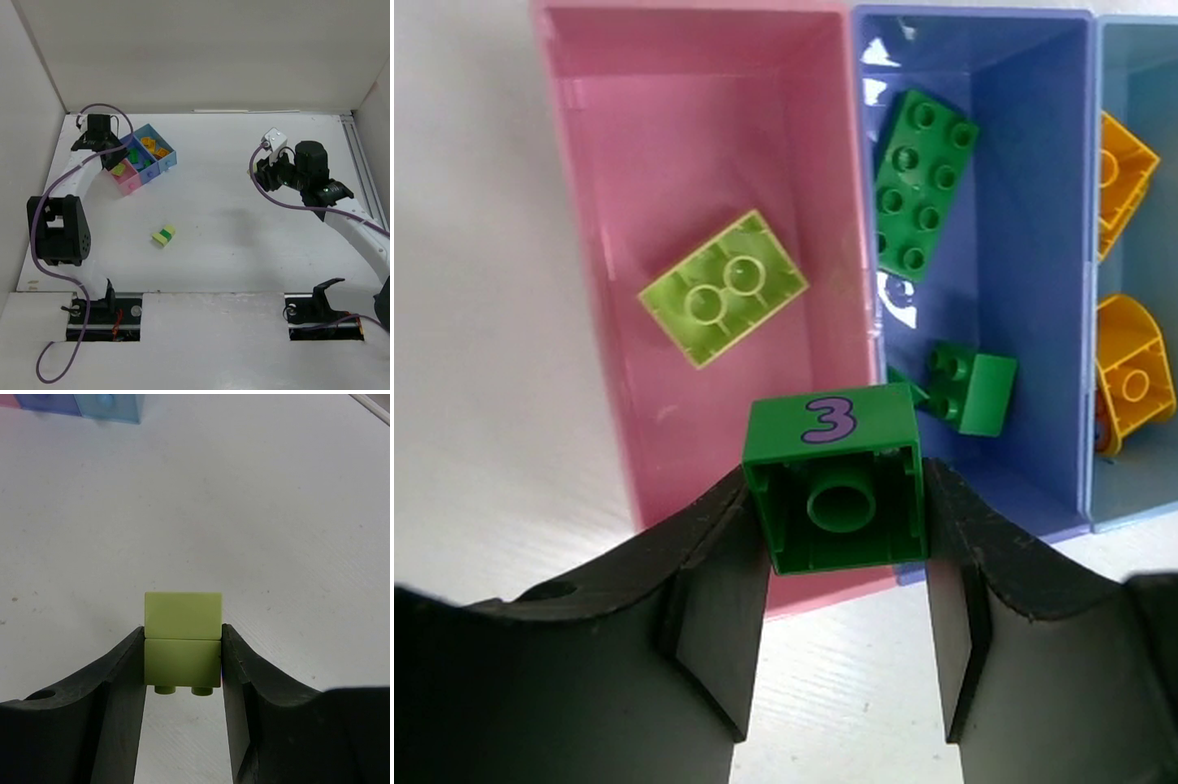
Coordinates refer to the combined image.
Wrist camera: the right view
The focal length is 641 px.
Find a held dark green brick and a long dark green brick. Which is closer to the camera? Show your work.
Held dark green brick: at (834, 491), depth ≈ 13.1 cm
Long dark green brick: at (924, 180), depth ≈ 23.7 cm
Comparison: 13.1 < 23.7
Answer: held dark green brick
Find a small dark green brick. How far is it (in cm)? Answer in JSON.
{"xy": [969, 389], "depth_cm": 24.4}
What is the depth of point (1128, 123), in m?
0.27
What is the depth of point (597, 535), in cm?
24.1
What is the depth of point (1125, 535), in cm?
33.5
